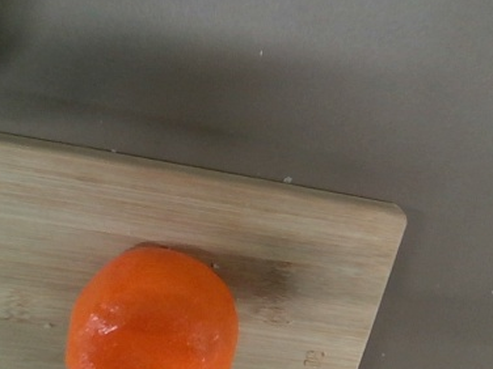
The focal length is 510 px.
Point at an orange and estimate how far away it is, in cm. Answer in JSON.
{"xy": [152, 336], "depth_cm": 19.1}
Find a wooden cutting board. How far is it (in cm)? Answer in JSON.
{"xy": [12, 220], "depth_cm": 23.3}
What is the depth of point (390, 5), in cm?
22.4
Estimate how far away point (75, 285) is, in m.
0.248
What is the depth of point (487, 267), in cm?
27.6
